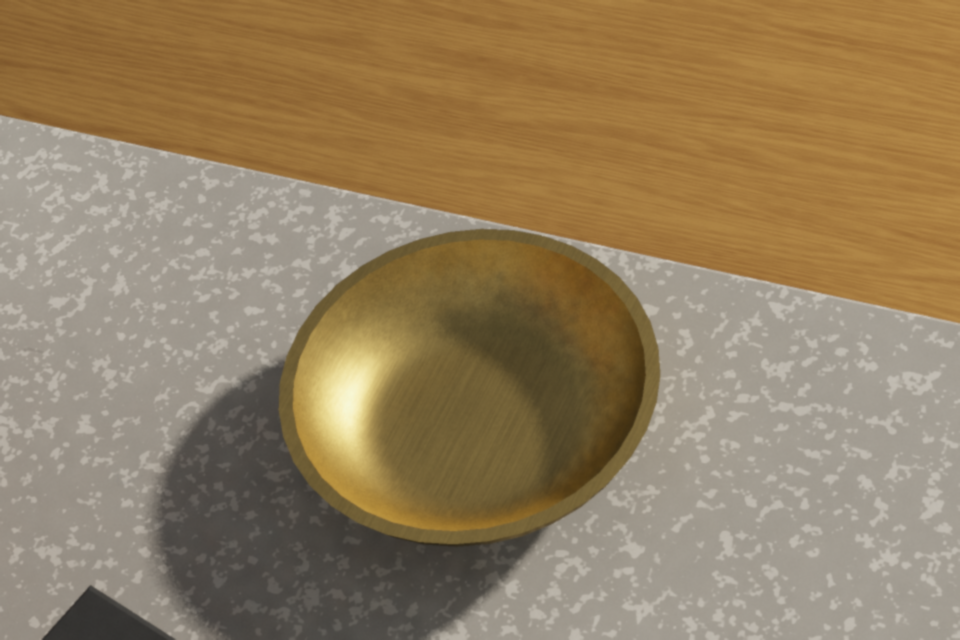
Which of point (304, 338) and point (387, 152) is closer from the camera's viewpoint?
point (304, 338)

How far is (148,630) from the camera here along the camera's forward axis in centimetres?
44.0

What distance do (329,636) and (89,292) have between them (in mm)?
110

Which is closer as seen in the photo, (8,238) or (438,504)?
(438,504)

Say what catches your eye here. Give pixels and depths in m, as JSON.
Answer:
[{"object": "bowl", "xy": [469, 387], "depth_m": 0.509}]

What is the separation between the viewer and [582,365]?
0.507 meters

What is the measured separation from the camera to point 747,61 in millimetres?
1652

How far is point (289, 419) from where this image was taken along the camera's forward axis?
0.492 metres

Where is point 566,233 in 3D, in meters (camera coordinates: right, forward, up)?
(0.057, 1.583, 0.057)

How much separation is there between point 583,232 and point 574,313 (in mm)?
1074

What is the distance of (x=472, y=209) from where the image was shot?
1.606 metres

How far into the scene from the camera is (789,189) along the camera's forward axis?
158.0cm

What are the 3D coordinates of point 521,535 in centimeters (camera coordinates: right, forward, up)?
(0.8, 47.1, -4.2)

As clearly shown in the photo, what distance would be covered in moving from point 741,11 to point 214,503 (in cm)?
122.7

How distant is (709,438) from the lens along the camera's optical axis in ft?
1.634

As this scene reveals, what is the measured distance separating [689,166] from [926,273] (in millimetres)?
179

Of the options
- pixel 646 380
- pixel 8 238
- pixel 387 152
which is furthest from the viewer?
pixel 387 152

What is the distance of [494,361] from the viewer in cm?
51.2
